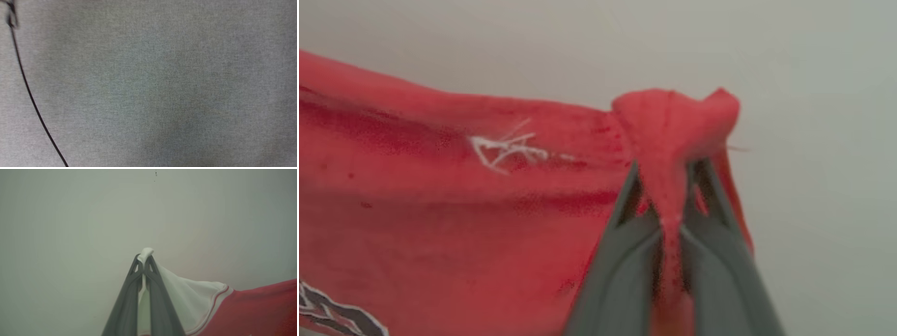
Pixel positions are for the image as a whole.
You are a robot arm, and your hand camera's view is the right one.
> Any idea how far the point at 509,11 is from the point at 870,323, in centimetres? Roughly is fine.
Approximately 33 centimetres
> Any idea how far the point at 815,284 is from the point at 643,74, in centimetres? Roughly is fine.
Approximately 19 centimetres
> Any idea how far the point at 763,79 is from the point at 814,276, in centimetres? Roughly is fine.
Approximately 15 centimetres
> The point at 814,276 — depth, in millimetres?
Approximately 325 millimetres
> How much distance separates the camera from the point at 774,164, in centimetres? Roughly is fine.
Approximately 29 centimetres
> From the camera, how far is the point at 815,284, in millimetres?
Approximately 328 millimetres
